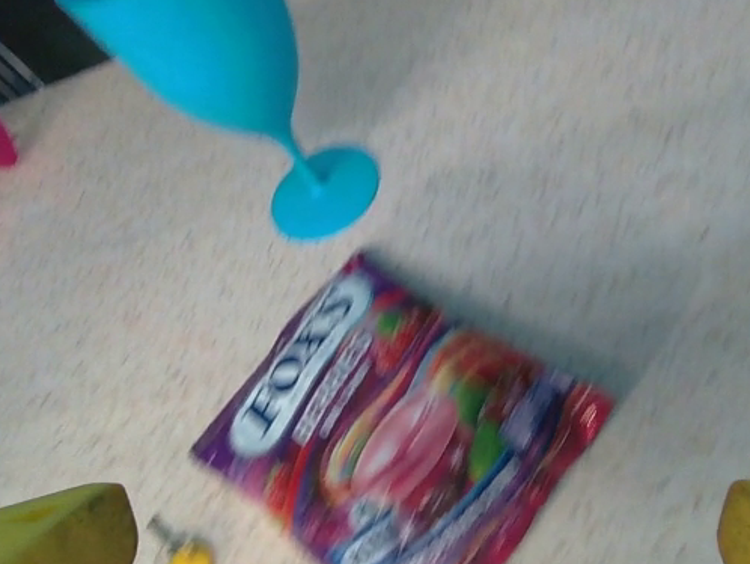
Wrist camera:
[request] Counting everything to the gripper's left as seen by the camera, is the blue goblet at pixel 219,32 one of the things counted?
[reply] Yes
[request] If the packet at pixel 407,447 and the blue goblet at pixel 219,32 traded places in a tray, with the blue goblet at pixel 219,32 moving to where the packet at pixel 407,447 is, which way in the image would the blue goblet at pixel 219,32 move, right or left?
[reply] Right
